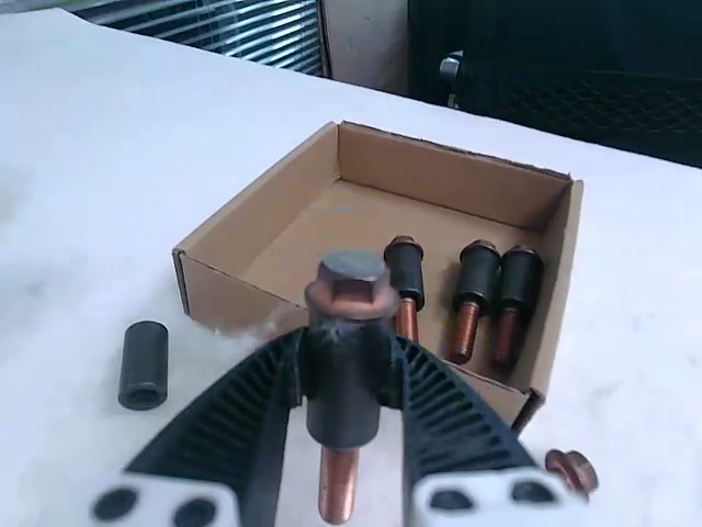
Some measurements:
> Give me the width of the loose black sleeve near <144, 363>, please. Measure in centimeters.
1.9 centimeters
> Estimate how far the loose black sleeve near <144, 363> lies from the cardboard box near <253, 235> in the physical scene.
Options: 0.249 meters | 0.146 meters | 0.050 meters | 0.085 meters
0.085 meters
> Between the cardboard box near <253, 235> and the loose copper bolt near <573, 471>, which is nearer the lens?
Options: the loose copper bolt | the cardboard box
the loose copper bolt
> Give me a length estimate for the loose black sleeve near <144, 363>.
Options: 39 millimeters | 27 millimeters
39 millimeters
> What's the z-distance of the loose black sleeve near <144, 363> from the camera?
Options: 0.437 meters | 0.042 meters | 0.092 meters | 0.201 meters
0.201 meters
